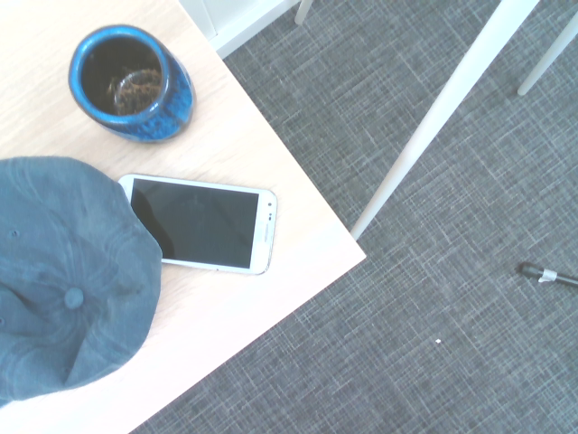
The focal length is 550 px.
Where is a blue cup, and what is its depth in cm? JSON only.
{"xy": [131, 81], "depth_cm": 40.4}
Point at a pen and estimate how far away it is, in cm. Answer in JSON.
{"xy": [546, 276], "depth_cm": 110.7}
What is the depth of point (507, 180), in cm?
113.5
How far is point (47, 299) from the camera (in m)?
0.428
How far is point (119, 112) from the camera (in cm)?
40.1
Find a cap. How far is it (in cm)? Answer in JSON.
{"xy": [63, 289], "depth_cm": 42.9}
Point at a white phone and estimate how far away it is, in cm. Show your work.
Location: (203, 221)
Endpoints: (189, 266), (199, 181)
Apparent size = sqrt((199 - 189)**2 + (266 - 181)**2) = 86 px
True size ~ 6.6 cm
Depth = focal length * true size / apparent size = 550 * 6.6 / 86 = 42.2 cm
